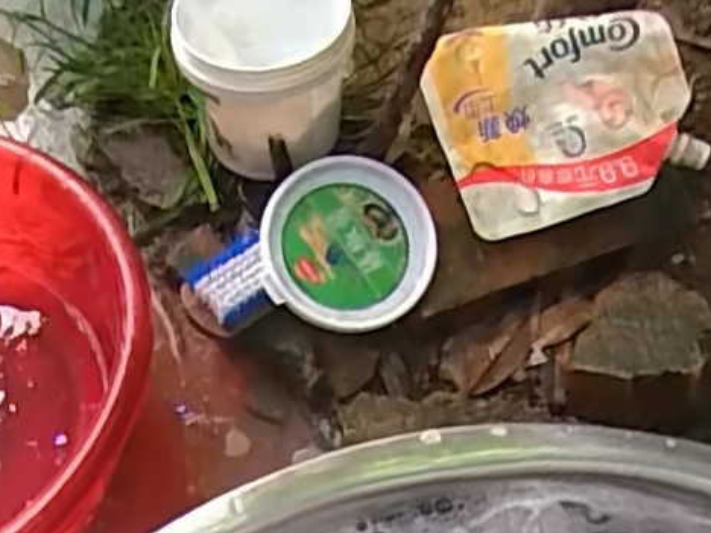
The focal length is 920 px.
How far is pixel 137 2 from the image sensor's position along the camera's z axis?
79.1 cm

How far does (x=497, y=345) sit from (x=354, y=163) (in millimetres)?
166

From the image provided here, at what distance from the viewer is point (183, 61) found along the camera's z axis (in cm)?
63.6

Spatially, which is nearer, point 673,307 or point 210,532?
point 210,532

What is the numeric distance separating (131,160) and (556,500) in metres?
0.443

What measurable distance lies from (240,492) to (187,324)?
25.2cm

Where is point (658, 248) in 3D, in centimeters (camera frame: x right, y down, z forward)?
(22.7, -1.2, 72.0)

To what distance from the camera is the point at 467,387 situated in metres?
0.658

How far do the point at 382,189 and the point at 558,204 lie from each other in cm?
12.8

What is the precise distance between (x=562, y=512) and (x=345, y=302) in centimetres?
23.4

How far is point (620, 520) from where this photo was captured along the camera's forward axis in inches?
18.50

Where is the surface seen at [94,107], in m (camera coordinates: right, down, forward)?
(-0.215, -0.131, 0.752)

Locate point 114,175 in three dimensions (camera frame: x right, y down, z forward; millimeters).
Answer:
(-193, -72, 728)

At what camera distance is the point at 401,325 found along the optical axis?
66.0cm

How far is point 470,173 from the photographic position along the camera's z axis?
0.681 meters

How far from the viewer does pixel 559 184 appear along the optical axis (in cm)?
68.6

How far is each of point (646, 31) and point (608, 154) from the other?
8.8 cm

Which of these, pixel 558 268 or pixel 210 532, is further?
pixel 558 268

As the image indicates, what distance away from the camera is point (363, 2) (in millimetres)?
851

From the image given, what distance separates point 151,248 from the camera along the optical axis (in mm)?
703
